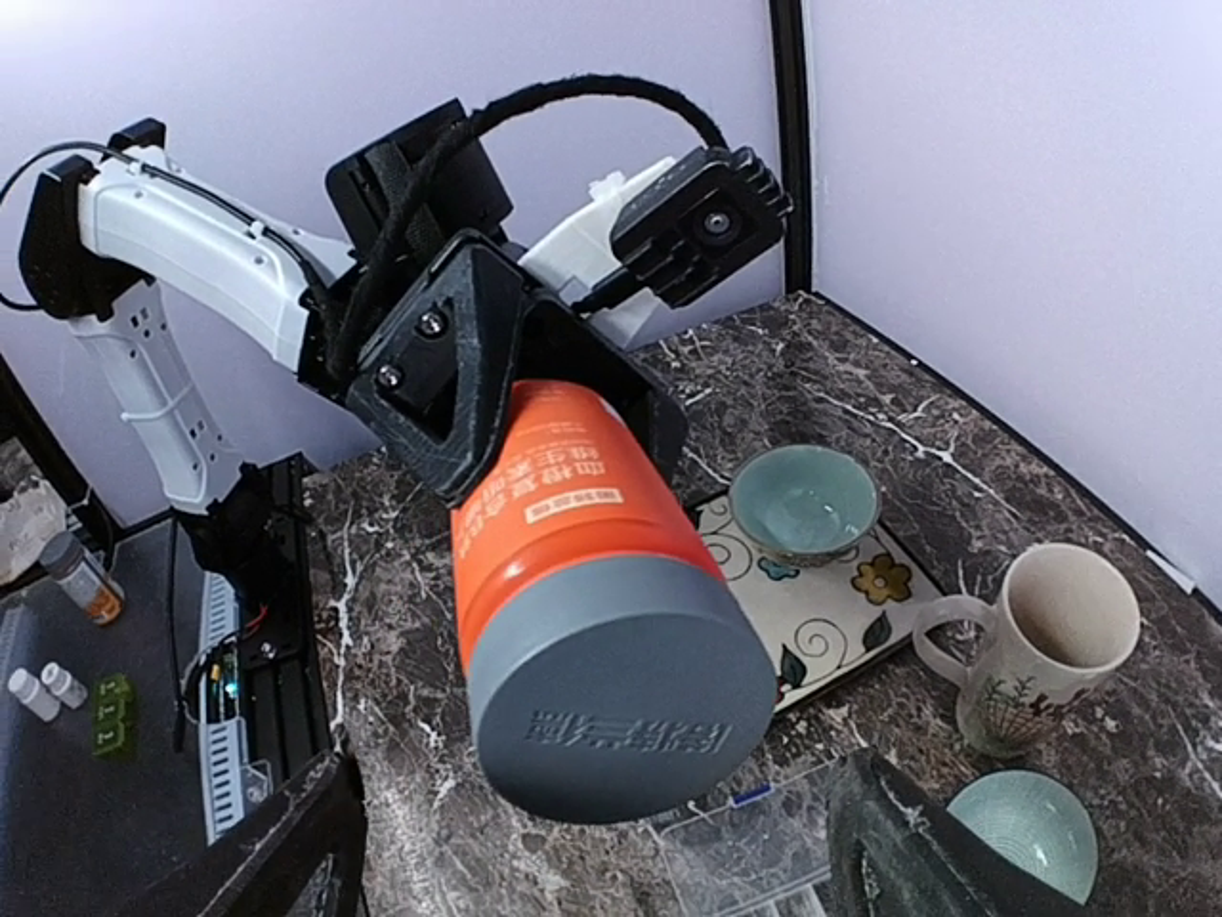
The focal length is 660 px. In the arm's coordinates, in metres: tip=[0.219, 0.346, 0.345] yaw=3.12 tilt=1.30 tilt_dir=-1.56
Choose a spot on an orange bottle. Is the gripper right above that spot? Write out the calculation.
Orange bottle: at (621, 682)
Where the gripper would land: (608, 821)
Offset right in the image ≈ 0.006 m
Offset up in the image ≈ 0.013 m
Image right, in the arm's axes = (cos(yaw), sin(yaw)) = (cos(3.12), sin(3.12)) = (-1.000, 0.022)
Image up, in the arm's axes = (-sin(yaw), cos(yaw)) = (-0.022, -1.000)
Move = offset right × image right + offset up × image up = 0.006 × (-1.000, 0.022) + 0.013 × (-0.022, -1.000) = (-0.006, -0.013) m
New position = tip + move = (0.219, 0.346) + (-0.006, -0.013) = (0.213, 0.333) m
Length of the move = √((-0.006)² + (-0.013)²) = 0.014 m
Lined up (within 0.02 m)? 0.014 < 0.02, so yes
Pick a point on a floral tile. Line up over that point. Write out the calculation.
Floral tile: at (825, 621)
Where the gripper would land: (608, 821)
Offset right in the image ≈ 0.132 m
Offset up in the image ≈ 0.238 m
Image right, in the arm's axes = (cos(yaw), sin(yaw)) = (cos(3.12), sin(3.12)) = (-1.000, 0.022)
Image up, in the arm's axes = (-sin(yaw), cos(yaw)) = (-0.022, -1.000)
Move = offset right × image right + offset up × image up = 0.132 × (-1.000, 0.022) + 0.238 × (-0.022, -1.000) = (-0.137, -0.235) m
New position = tip + move = (0.219, 0.346) + (-0.137, -0.235) = (0.082, 0.111) m
Length of the move = √((-0.137)² + (-0.235)²) = 0.272 m
Lined up to begin with (within 0.02 m)? 0.272 ≥ 0.02, so no
